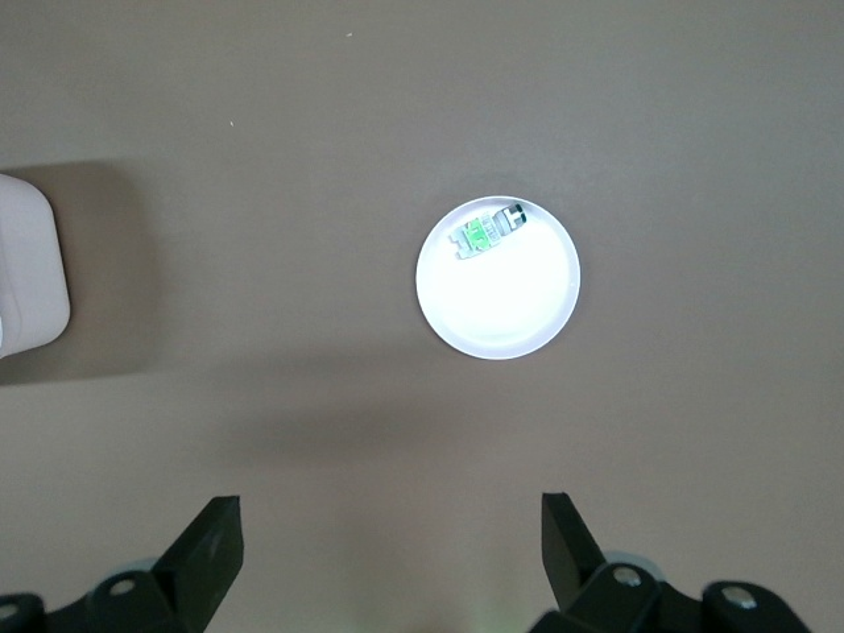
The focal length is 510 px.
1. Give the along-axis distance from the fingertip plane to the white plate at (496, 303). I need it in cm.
43.5
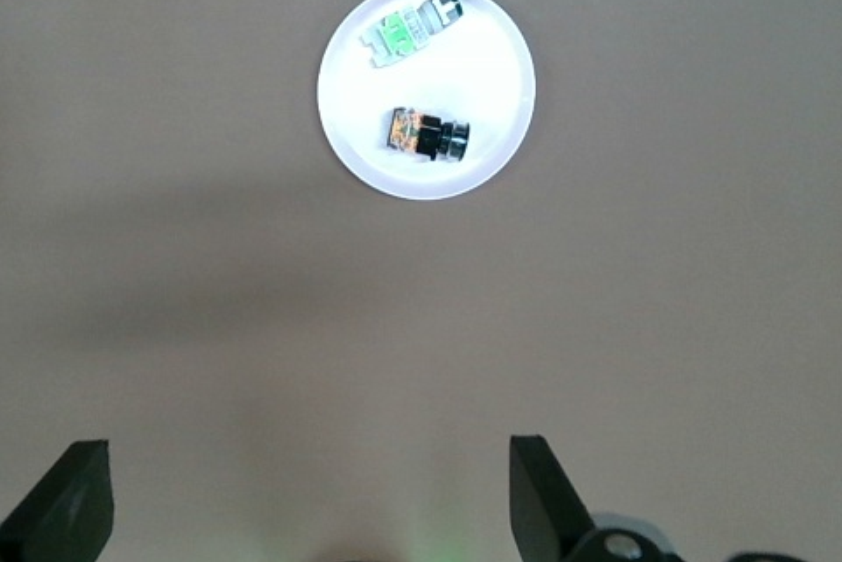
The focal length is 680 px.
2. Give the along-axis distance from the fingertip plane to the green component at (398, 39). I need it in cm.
41.0
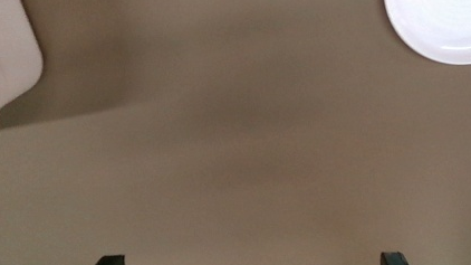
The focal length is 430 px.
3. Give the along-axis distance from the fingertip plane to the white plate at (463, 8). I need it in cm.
33.5
